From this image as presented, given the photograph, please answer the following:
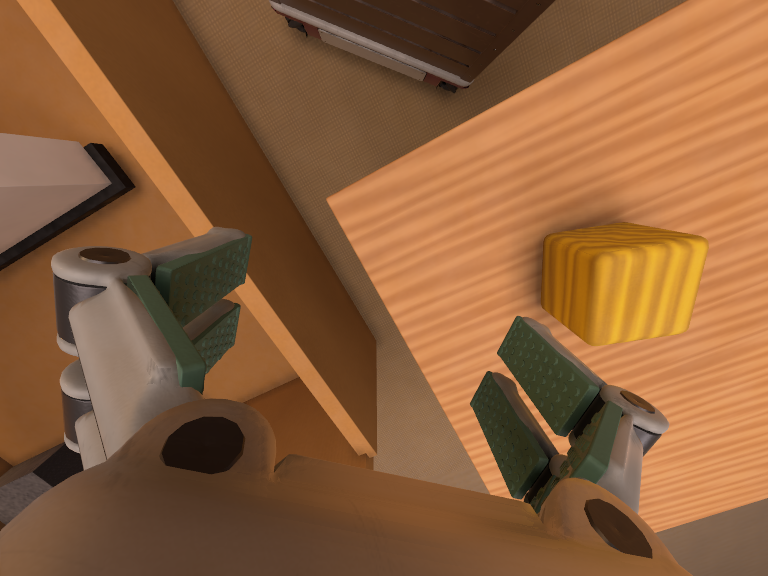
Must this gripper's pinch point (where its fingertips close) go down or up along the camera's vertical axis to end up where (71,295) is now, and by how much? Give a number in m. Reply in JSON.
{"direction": "up", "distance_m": 0.017}

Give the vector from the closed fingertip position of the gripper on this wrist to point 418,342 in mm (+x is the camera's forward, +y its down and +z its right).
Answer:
(189, 41, 41)

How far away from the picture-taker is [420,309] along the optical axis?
11.91 inches

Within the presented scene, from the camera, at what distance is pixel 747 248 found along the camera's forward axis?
0.288m

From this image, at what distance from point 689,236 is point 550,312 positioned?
111 millimetres

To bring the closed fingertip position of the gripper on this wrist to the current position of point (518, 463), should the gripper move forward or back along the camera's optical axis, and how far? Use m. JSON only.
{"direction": "back", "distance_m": 0.025}

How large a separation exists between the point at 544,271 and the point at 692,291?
9.9 cm

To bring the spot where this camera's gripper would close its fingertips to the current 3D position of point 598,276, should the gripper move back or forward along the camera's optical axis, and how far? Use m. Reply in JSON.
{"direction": "forward", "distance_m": 0.084}

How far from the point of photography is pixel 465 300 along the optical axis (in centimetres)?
30.0

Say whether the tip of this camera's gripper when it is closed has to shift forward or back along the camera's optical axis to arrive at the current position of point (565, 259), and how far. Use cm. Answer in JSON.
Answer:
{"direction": "forward", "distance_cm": 11.6}

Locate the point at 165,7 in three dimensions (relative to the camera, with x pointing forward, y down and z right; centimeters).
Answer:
(71.4, -68.2, -53.1)

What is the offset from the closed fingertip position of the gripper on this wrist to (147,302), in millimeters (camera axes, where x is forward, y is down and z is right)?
(-72, -15, -41)

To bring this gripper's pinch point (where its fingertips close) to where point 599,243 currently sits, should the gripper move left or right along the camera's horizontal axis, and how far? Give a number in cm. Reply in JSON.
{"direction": "right", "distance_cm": 16.8}

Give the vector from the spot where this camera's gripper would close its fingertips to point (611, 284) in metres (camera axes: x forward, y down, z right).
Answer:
(0.083, -0.021, 0.168)

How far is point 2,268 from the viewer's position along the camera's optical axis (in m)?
0.939

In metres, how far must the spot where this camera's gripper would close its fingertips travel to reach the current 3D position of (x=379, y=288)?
0.166

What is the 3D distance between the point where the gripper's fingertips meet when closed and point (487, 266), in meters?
0.196

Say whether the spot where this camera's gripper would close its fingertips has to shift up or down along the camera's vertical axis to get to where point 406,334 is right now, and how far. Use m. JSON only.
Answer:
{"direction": "down", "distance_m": 0.031}

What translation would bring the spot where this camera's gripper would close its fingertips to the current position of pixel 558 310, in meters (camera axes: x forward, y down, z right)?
(0.139, 0.002, 0.163)

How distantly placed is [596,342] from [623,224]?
114 mm
